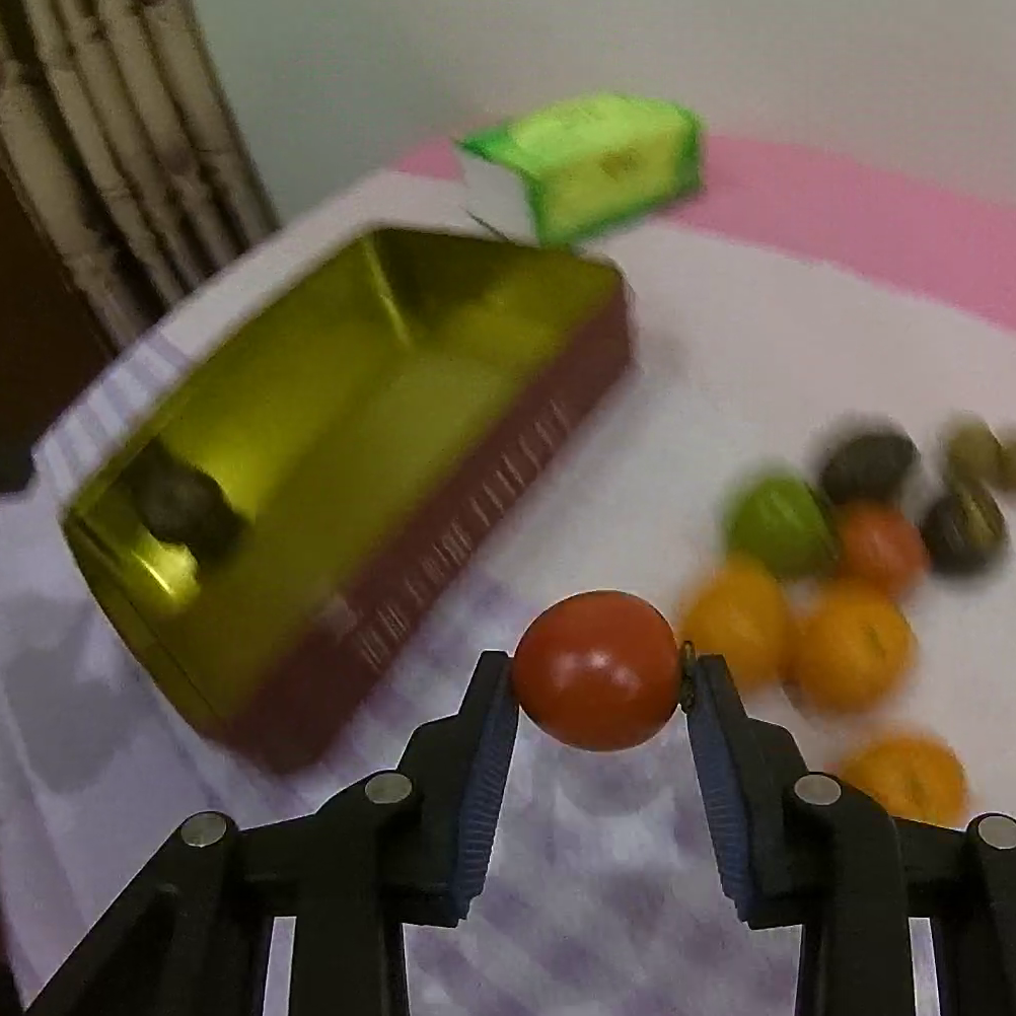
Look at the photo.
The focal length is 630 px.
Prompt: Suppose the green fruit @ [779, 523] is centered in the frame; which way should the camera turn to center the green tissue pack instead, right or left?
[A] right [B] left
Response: [B]

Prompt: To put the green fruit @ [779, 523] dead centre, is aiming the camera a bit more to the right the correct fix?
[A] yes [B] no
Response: [A]

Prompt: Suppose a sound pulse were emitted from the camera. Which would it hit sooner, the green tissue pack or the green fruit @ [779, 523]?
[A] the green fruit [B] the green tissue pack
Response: [A]

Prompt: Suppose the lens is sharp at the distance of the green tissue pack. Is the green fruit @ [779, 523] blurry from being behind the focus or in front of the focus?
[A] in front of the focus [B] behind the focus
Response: [A]

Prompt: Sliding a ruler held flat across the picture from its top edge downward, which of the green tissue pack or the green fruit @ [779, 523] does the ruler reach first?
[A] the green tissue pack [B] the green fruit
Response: [A]

